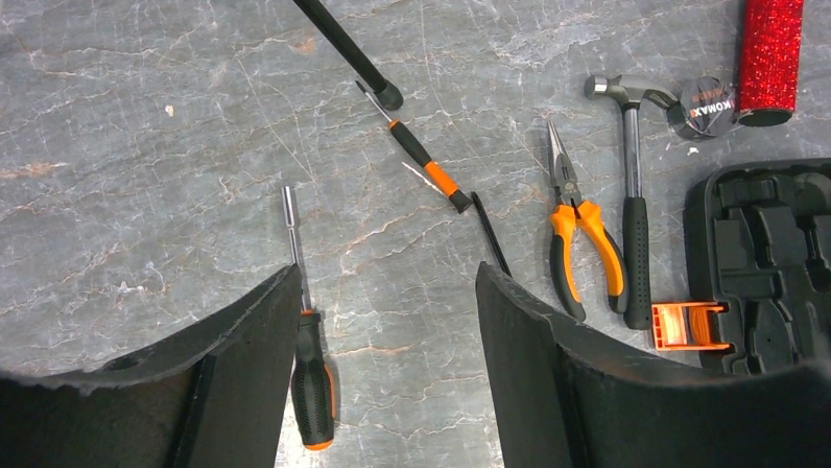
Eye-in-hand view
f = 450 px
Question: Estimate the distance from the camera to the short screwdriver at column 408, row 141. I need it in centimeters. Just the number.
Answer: 37.1

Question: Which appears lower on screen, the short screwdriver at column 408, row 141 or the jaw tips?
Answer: The jaw tips.

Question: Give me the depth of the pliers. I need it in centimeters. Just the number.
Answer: 36.4

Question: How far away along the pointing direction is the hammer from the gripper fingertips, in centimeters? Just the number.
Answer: 24.5

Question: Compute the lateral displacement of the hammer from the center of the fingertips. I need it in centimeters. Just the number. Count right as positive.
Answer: 20.1

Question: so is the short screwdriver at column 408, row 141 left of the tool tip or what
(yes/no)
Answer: No.

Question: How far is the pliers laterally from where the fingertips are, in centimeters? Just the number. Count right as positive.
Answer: 15.0

